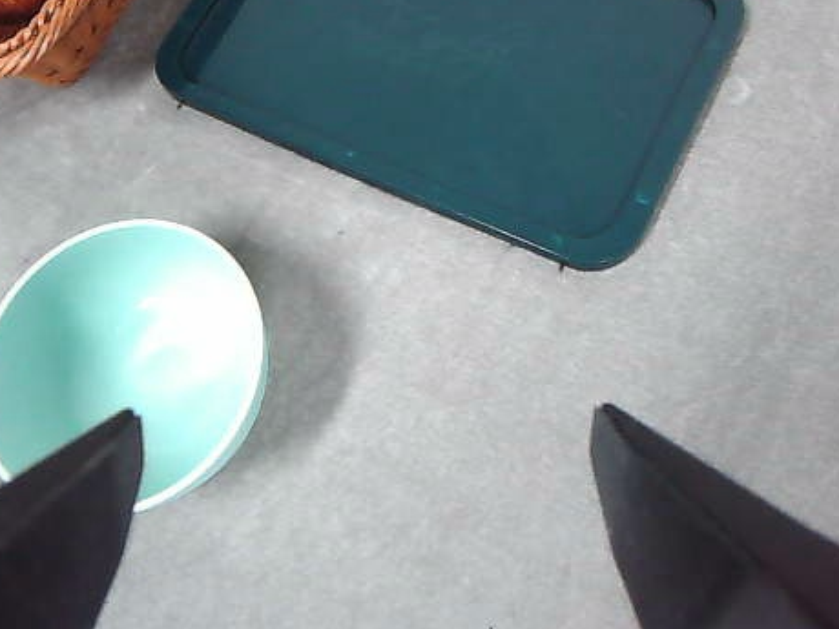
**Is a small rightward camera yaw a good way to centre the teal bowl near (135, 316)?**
no

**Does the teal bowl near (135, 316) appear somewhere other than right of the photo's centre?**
yes

